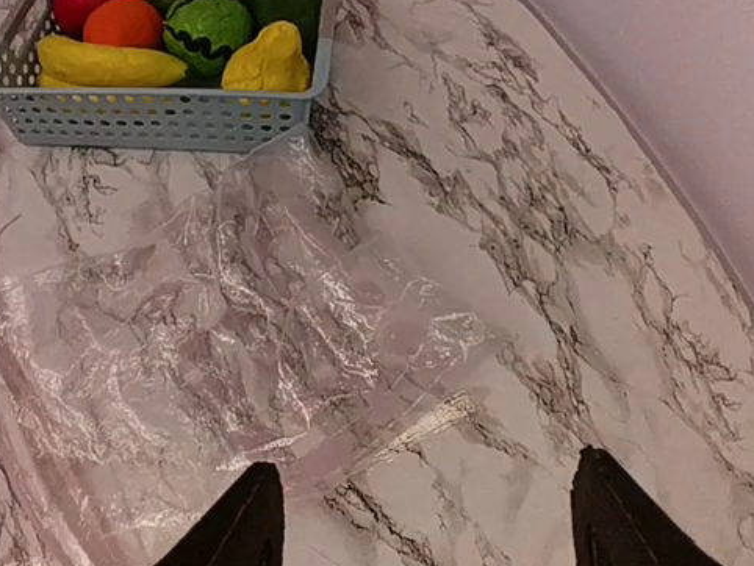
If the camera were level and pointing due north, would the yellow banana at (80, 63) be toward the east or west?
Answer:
west
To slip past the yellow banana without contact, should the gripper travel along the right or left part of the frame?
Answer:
right
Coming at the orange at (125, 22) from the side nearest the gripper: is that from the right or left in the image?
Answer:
right
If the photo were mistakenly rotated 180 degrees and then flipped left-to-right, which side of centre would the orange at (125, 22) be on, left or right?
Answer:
left
